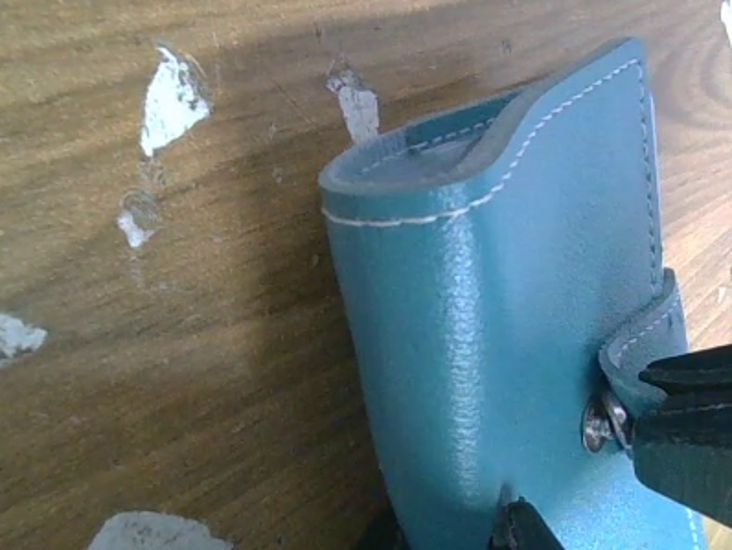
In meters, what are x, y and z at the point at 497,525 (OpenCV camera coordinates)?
(0.015, 0.029, 0.082)

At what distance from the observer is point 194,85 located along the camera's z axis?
0.232 ft

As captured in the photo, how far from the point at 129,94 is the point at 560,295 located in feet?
0.18

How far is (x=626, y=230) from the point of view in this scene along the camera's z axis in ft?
0.34

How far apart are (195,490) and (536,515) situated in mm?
39

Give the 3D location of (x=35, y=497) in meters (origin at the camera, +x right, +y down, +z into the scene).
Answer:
(-0.028, 0.019, 0.064)

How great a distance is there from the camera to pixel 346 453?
0.09 m

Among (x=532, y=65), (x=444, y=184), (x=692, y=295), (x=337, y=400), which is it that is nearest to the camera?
(x=444, y=184)

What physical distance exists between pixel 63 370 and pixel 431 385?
32 mm

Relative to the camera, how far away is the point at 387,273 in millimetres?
65

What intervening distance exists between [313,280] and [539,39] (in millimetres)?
58

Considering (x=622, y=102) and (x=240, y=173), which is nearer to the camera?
(x=240, y=173)

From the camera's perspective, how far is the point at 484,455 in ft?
0.24

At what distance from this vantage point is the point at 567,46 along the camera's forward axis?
11.8cm

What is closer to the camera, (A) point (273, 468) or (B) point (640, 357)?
(A) point (273, 468)

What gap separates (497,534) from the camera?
8.0 cm

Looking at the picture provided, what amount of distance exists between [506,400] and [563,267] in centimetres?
1.9

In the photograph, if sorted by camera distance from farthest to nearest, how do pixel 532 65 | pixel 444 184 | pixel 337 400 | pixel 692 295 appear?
pixel 692 295 → pixel 532 65 → pixel 337 400 → pixel 444 184

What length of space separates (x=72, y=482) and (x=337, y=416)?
31 mm

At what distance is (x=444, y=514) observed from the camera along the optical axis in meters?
0.07

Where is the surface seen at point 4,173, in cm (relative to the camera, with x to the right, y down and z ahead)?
(-2.8, -0.8, 6.0)

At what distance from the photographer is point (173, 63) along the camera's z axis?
0.226ft

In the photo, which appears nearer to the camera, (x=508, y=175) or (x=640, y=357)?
(x=508, y=175)
